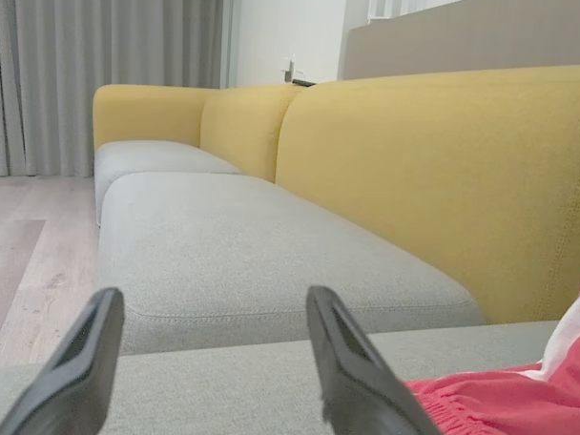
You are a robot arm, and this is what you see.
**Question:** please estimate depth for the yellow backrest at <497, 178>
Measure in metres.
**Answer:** 0.81 meters

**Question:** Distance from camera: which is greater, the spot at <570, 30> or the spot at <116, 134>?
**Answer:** the spot at <116, 134>

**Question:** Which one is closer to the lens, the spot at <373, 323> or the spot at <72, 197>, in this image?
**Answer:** the spot at <373, 323>

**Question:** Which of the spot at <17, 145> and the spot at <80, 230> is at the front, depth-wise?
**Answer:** the spot at <80, 230>

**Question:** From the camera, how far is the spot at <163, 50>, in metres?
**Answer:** 3.41 meters

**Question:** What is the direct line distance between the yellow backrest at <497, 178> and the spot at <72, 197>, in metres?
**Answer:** 2.42 meters

